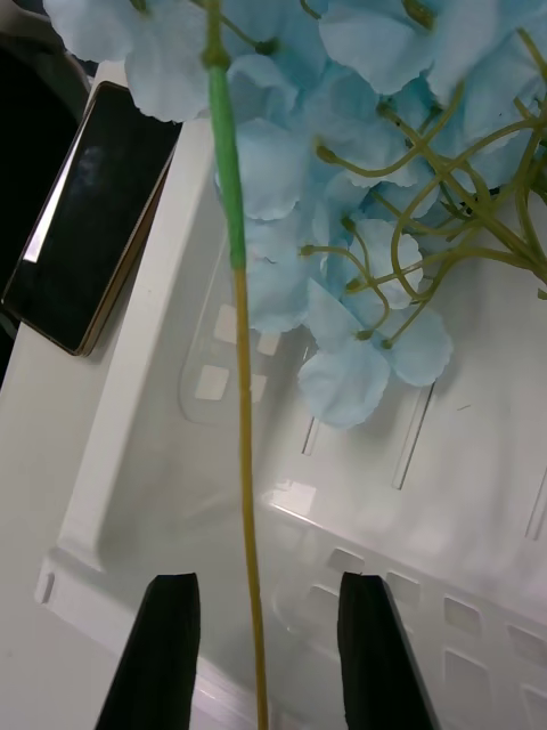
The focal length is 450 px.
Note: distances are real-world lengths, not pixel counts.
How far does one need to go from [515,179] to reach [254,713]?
205mm

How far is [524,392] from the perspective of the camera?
0.205 m

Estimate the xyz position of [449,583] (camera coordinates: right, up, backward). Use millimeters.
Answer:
(83, -101, -205)

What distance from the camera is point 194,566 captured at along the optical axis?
0.577 feet

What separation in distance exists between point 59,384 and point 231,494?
6.08 inches

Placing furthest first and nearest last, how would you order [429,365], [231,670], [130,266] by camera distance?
1. [130,266]
2. [429,365]
3. [231,670]

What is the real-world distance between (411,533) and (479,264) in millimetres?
134

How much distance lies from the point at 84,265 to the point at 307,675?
25.7 centimetres

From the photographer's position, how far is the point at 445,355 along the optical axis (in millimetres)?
197

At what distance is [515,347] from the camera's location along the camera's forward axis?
208 millimetres

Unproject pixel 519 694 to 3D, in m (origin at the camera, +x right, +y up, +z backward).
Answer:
(0.084, -0.112, -0.150)

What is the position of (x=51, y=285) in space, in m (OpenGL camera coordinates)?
(-0.146, 0.053, -0.296)

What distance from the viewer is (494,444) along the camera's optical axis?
20.7 centimetres

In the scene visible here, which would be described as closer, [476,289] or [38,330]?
[476,289]

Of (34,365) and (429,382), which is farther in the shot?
(34,365)

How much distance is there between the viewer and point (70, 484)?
0.975 feet

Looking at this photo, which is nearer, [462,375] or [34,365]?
[462,375]

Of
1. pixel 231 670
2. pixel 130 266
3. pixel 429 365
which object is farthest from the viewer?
pixel 130 266

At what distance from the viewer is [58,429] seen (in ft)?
0.994

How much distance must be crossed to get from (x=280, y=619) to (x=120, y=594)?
0.193 ft

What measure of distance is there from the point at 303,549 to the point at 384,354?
0.327 feet

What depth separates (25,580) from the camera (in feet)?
1.008

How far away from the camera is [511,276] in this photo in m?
0.210
